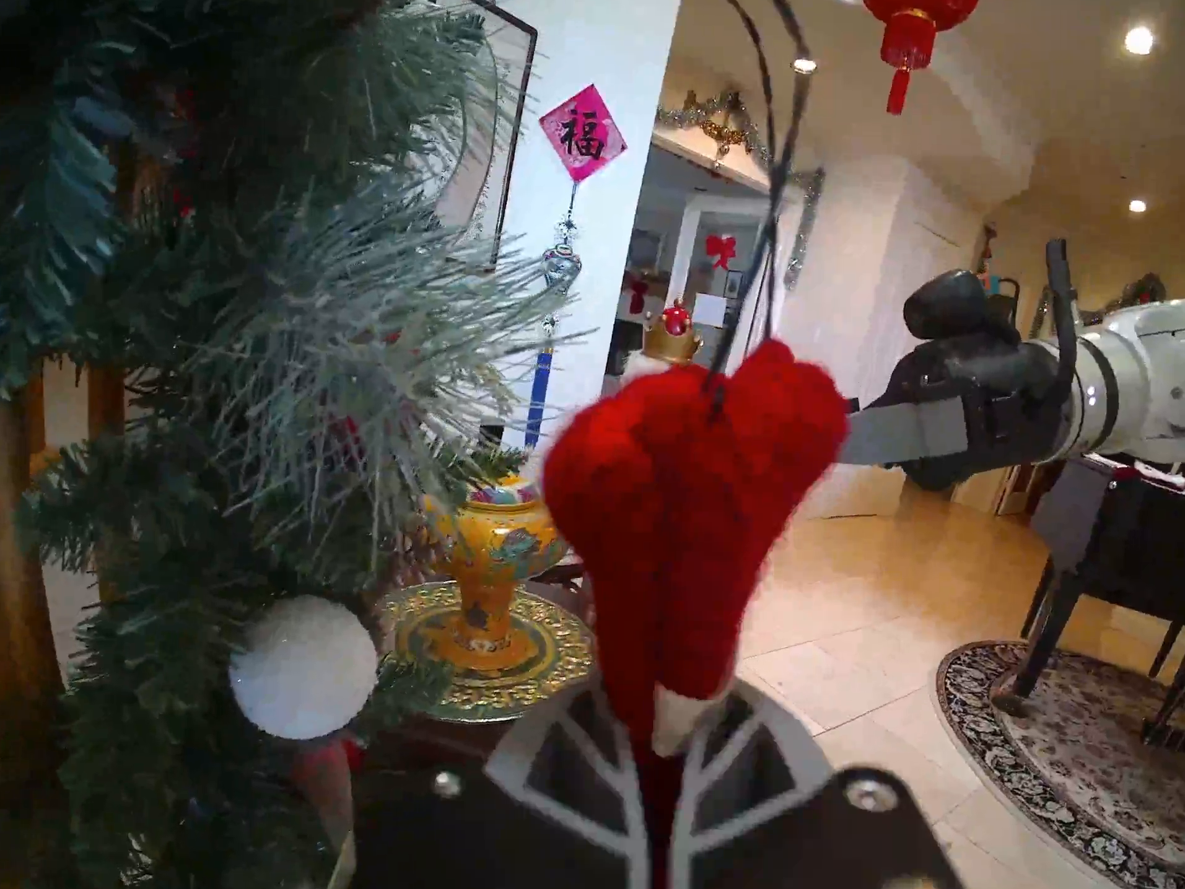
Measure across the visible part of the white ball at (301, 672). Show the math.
Physical size ≈ 6.7 cm
Endpoints: (267, 731), (342, 606)
Size in pixels = √((342 − 267)² + (731 − 606)²) = 146 px
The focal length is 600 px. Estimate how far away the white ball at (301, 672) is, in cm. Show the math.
Depth = focal length × physical size ÷ size in pixels = 600 × 6.7 ÷ 146 = 27.5 cm
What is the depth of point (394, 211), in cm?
21.3
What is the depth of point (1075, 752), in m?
1.855
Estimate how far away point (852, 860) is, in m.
0.065
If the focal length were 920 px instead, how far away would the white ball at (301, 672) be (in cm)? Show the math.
Depth = focal length × physical size ÷ size in pixels = 920 × 6.7 ÷ 146 = 42.2 cm
